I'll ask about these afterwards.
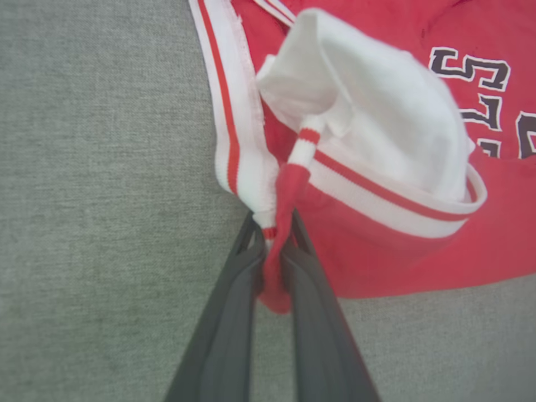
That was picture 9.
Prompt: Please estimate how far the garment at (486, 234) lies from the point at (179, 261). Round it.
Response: about 18 cm

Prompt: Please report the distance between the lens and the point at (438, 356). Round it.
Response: about 16 cm

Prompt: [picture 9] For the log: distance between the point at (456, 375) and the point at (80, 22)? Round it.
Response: about 28 cm

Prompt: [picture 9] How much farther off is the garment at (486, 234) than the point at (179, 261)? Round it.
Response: about 4 cm

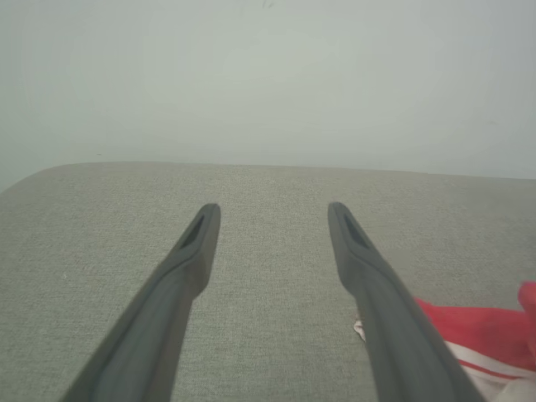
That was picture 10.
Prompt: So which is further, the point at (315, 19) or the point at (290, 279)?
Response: the point at (315, 19)

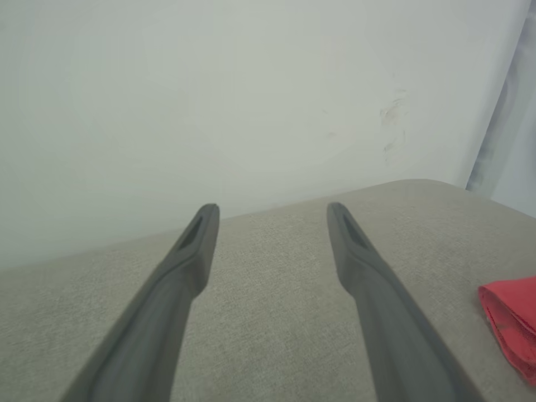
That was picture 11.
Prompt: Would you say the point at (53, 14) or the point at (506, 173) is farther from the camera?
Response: the point at (506, 173)

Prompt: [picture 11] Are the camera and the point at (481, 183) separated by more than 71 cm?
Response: yes

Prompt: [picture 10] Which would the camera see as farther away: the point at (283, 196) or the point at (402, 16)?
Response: the point at (402, 16)

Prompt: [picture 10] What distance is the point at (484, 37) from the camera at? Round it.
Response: about 50 cm

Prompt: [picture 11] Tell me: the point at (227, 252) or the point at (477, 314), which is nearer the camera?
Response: the point at (477, 314)

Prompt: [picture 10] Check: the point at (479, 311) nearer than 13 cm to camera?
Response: no

